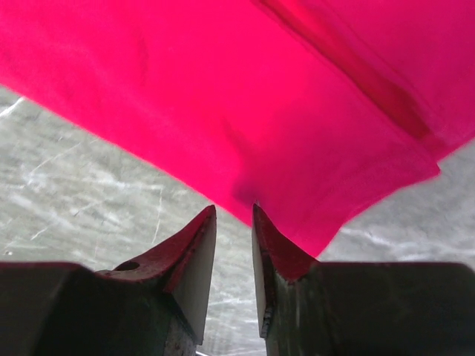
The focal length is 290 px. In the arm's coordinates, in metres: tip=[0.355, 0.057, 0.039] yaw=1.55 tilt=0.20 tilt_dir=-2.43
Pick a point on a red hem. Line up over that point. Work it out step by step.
Red hem: at (194, 185)
Spot straight below the gripper: (239, 182)
Error right in the image ≈ -0.027 m
Error up in the image ≈ -0.008 m
Image right, in the arm's axes = (cos(yaw), sin(yaw)) = (cos(1.55), sin(1.55)) = (0.021, 1.000)
Image up, in the arm's axes = (-sin(yaw), cos(yaw)) = (-1.000, 0.021)
Move = error right * image right + error up * image up = -0.027 * (0.021, 1.000) + (-0.008) * (-1.000, 0.021) = (0.007, -0.027) m
Goal = tip + move = (0.355, 0.057) + (0.007, -0.027) = (0.362, 0.030) m
Distance to move = sqrt(0.007^2 + (-0.027)^2) = 0.028 m
Lined up already (within 0.02 m)? 0.028 >= 0.02, so no
